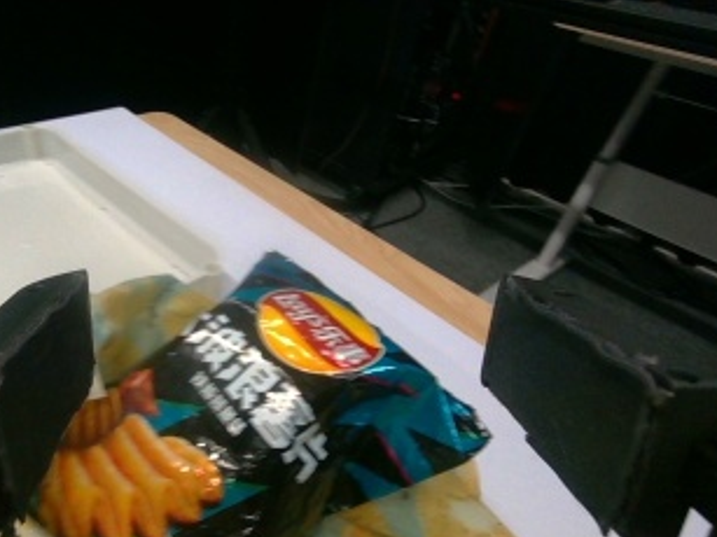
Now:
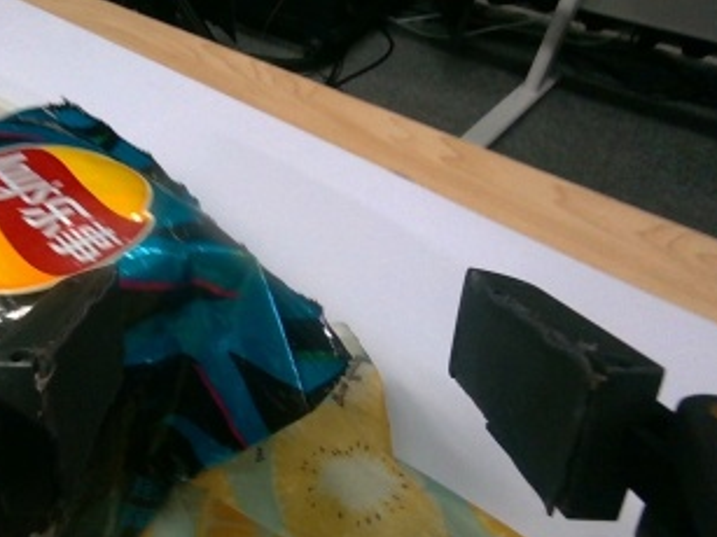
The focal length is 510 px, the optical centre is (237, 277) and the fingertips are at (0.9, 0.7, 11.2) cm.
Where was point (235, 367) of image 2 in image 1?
[410, 435]
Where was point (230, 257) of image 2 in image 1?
[422, 375]
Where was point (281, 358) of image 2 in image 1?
[447, 433]
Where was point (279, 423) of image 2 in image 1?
[437, 470]
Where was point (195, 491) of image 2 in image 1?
[340, 522]
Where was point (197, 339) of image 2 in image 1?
[386, 417]
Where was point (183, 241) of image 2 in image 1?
[399, 362]
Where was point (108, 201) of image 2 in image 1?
[356, 333]
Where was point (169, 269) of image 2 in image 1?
[392, 376]
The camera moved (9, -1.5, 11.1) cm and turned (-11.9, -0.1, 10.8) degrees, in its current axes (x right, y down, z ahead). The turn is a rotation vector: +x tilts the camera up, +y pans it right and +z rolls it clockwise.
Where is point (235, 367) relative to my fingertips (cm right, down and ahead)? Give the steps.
Match in image 1: (410, 435)
Lens distortion: small
Corrected for the turn = (410, 435) rotated by (11.9, 0.1, -10.8) degrees = (421, 292)
Parallax in x = 421 − 235 = 186 px
Pixels from centre = 421 − 237 = 184 px
Depth = (focal length × move right − pixels from centre × move ahead) / parallax = (510 × 9 − 184 × 11.1) / 186 = (4590 − 2042.4) / 186 = 2547.6 / 186 = 13.7 cm
Right of the camera = (x − centre x) × depth / focal length = (235 − 237) × 13.7 / 510 = -0.1 cm
Down from the camera = (y − centre y) × depth / focal length = (367 − 277) × 13.7 / 510 = 2.4 cm
Offset = (right, down, depth) − fingertips = (-0.1, 2.4, 13.7) − (0.9, 0.7, 11.2) = (-1.0, 1.7, 2.5) cm
Is that point where the fingertips would close? no
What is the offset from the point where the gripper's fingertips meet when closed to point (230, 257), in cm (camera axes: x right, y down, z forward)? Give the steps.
Match in image 1: (422, 375)
Lens distortion: small
Corrected for the turn = (422, 375) rotated by (11.9, 0.1, -10.8) degrees = (426, 233)
Parallax in x = 426 − 230 = 196 px
Pixels from centre = 426 − 237 = 189 px
Depth = (focal length × move right − pixels from centre × move ahead) / parallax = (510 × 9 − 189 × 11.1) / 196 = (4590 − 2097.9) / 196 = 2492.1 / 196 = 12.7 cm
Right of the camera = (x − centre x) × depth / focal length = (230 − 237) × 12.7 / 510 = -0.2 cm
Down from the camera = (y − centre y) × depth / focal length = (257 − 277) × 12.7 / 510 = -0.5 cm
Offset = (right, down, depth) − fingertips = (-0.2, -0.5, 12.7) − (0.9, 0.7, 11.2) = (-1.1, -1.2, 1.5) cm
Is that point where the fingertips would close? no
